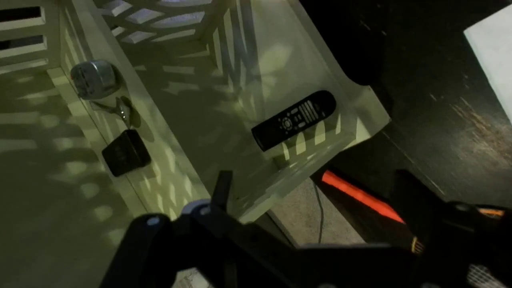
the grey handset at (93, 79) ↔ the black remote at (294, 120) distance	35.5 cm
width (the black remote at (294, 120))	5.4 cm
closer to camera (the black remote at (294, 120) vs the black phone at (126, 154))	the black phone
